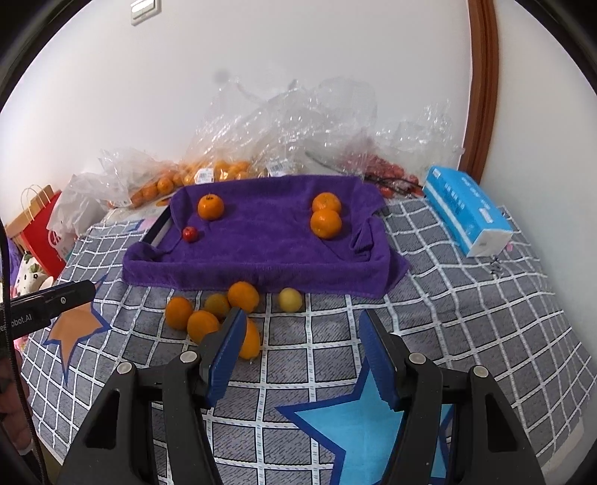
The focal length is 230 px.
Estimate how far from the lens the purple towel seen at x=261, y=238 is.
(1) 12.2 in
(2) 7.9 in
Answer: (1)
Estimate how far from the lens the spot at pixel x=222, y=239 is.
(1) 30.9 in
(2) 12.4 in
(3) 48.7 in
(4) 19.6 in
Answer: (2)
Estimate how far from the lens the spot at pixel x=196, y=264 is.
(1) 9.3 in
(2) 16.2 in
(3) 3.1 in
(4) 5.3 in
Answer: (1)
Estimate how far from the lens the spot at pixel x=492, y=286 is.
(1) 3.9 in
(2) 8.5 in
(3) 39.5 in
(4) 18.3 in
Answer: (2)
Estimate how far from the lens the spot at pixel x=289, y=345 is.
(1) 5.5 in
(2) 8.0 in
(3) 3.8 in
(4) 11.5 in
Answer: (2)
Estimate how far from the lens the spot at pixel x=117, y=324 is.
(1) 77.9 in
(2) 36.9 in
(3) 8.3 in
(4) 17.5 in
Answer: (3)
